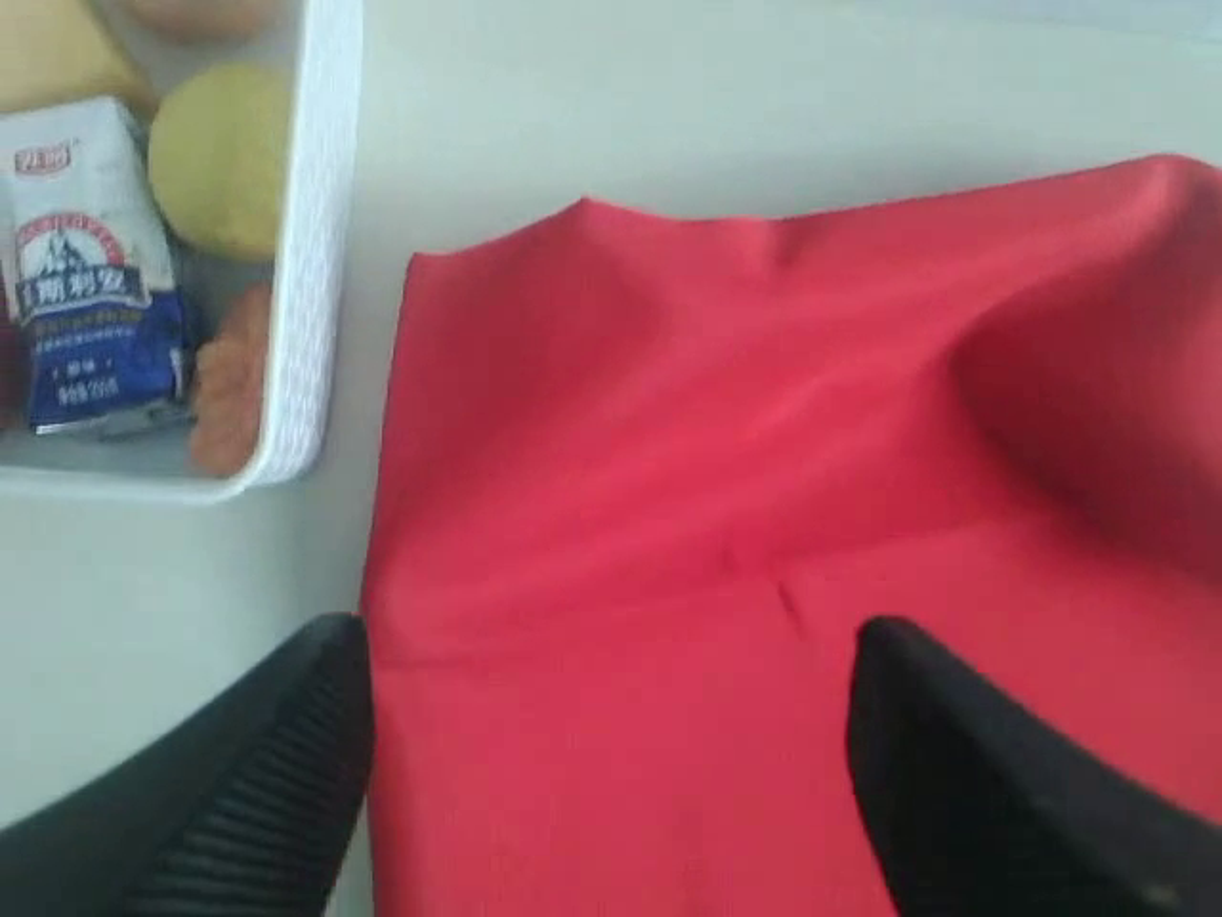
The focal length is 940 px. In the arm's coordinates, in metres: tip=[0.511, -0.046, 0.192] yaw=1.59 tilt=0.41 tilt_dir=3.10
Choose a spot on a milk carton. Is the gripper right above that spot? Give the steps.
Milk carton: at (88, 268)
Going straight down, the gripper lands at: (585, 557)
Offset right in the picture ≈ -0.149 m
Offset up in the picture ≈ 0.086 m
Picture right, in the arm's axes = (cos(yaw), sin(yaw)) = (cos(1.59), sin(1.59)) = (-0.019, 1.000)
Picture up, in the arm's axes = (-sin(yaw), cos(yaw)) = (-1.000, -0.019)
Move = offset right · picture right + offset up · picture up = -0.149 · (-0.019, 1.000) + 0.086 · (-1.000, -0.019) = (-0.083, -0.151) m
Goal = tip + move = (0.511, -0.046) + (-0.083, -0.151) = (0.428, -0.197) m
Length of the move = √((-0.083)² + (-0.151)²) = 0.172 m
Lined up (within 0.02 m)? 0.172 ≥ 0.02, so no
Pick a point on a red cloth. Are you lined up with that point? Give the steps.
Red cloth: at (800, 533)
Going straight down, the gripper lands at: (585, 557)
Offset right in the picture ≈ 0.074 m
Offset up in the picture ≈ 0.008 m
Picture right, in the arm's axes = (cos(yaw), sin(yaw)) = (cos(1.59), sin(1.59)) = (-0.019, 1.000)
Picture up, in the arm's axes = (-sin(yaw), cos(yaw)) = (-1.000, -0.019)
Move = offset right · picture right + offset up · picture up = 0.074 · (-0.019, 1.000) + 0.008 · (-1.000, -0.019) = (-0.009, 0.074) m
Goal = tip + move = (0.511, -0.046) + (-0.009, 0.074) = (0.502, 0.028) m
Length of the move = √((-0.009)² + 0.074²) = 0.075 m
Lined up (within 0.02 m)? 0.075 ≥ 0.02, so no
